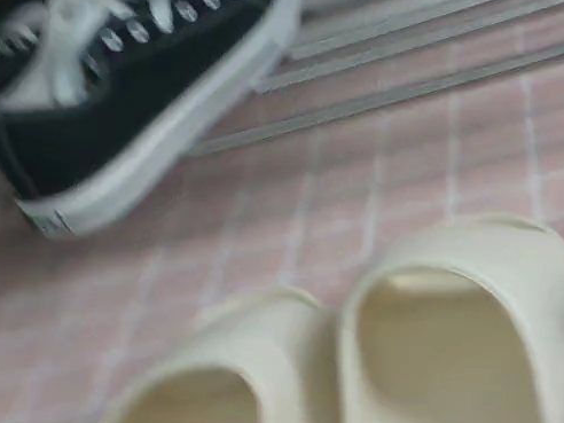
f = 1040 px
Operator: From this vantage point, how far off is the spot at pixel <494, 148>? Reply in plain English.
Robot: Roughly 59.4 cm from the viewpoint.
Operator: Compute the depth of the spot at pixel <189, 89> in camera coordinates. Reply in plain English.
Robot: About 59.4 cm.
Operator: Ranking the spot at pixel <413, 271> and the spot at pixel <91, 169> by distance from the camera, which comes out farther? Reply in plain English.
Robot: the spot at pixel <91, 169>
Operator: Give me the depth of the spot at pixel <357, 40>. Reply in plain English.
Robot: About 76.7 cm from the camera.
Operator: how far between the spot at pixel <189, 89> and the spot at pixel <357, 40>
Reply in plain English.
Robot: Best guess: 21.1 cm.
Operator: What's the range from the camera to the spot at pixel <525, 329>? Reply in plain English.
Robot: I'd say 37.8 cm.
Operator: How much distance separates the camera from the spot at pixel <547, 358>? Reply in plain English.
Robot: I'd say 37.9 cm.
